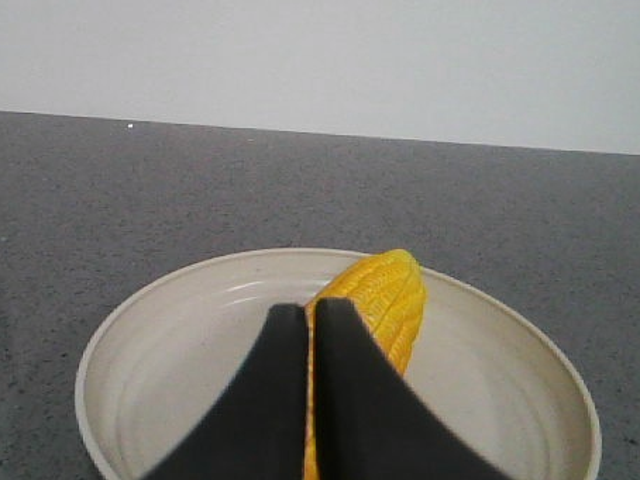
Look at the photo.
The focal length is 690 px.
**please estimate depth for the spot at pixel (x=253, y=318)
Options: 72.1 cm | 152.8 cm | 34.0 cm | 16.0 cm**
34.0 cm

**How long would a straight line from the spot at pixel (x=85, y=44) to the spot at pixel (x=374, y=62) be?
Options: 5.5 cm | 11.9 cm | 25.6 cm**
25.6 cm

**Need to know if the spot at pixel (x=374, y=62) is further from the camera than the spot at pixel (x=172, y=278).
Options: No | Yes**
Yes

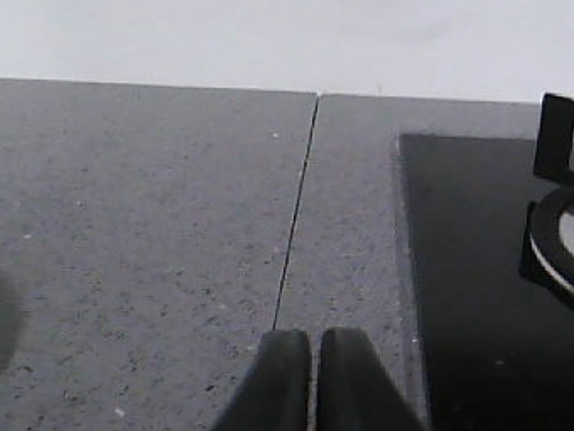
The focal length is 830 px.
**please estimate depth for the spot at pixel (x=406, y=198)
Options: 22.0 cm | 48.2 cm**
48.2 cm

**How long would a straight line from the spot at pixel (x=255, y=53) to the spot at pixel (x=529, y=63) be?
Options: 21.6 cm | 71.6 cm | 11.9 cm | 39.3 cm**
21.6 cm

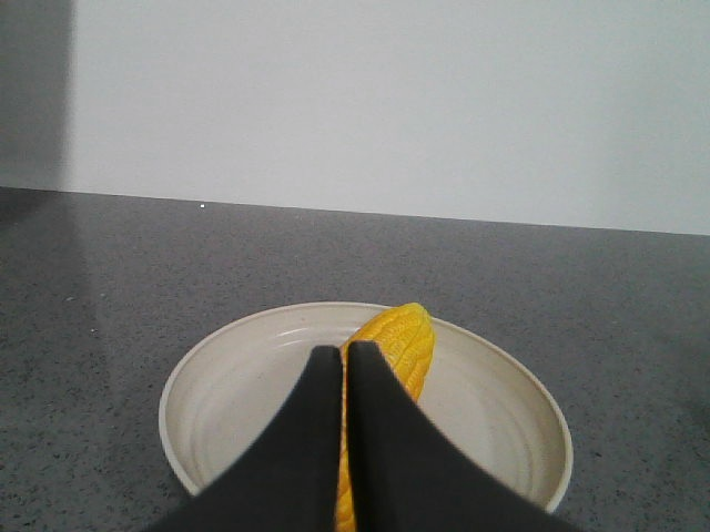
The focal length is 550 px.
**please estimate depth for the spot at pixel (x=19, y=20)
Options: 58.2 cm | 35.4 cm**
58.2 cm

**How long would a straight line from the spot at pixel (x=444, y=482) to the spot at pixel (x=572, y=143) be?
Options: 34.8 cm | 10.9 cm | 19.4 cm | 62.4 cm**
62.4 cm

